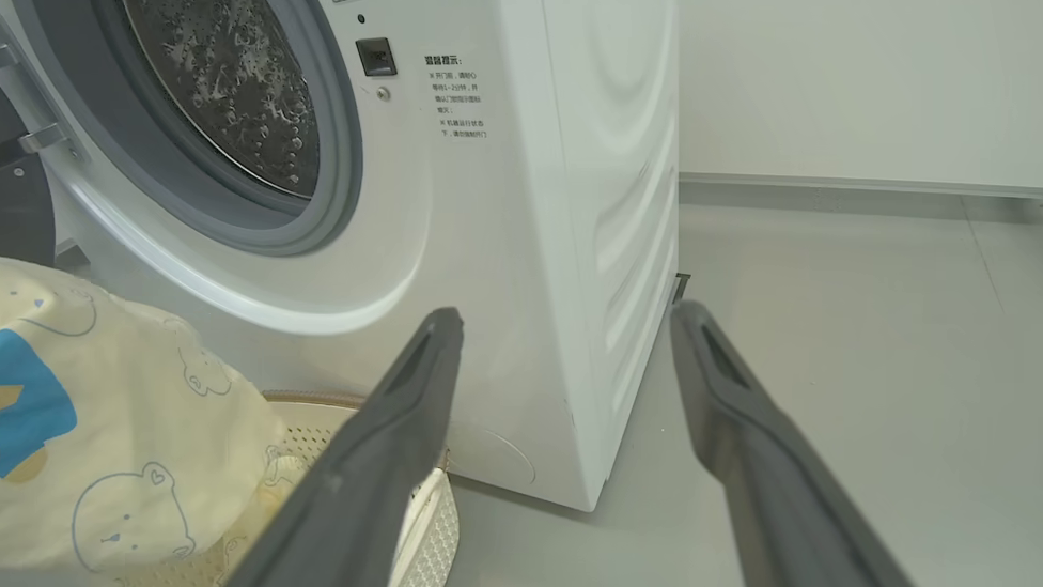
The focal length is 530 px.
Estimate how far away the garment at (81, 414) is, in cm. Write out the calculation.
Actual span ~ 15.2 cm
Opposite edges: (41, 567), (112, 296)
Apparent span = sqrt((112 - 41)**2 + (567 - 296)**2) = 280 px
Depth = focal length * actual span / apparent span = 530 * 15.2 / 280 = 28.8 cm
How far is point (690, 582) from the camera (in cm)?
49.8
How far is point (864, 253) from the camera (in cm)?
88.8
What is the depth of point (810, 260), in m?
0.890
